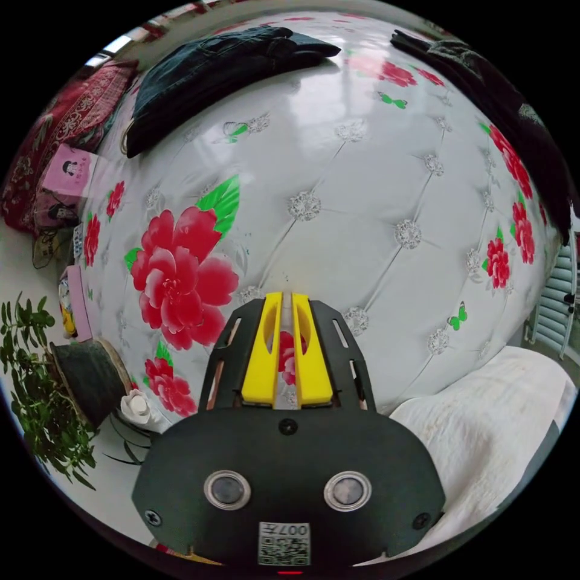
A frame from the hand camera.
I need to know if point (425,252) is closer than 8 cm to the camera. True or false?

False.

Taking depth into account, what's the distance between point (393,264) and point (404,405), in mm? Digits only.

170

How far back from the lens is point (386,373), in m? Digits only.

0.157

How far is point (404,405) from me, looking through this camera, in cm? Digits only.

15.4

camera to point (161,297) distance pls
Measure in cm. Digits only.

18.4

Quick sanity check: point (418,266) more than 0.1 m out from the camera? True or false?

True.

